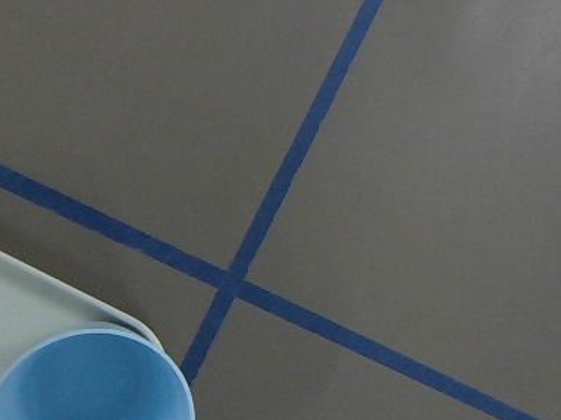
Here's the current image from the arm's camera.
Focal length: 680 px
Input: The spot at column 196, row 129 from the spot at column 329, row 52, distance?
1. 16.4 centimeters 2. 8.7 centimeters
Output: 2
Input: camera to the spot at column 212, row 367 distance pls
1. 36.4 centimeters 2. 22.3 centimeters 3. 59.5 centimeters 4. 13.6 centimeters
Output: 1
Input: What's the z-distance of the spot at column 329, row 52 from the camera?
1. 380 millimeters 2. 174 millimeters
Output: 1
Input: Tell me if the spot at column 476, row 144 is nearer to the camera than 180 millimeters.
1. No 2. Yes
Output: 1
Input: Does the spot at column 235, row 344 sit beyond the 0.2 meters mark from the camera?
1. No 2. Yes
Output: 2
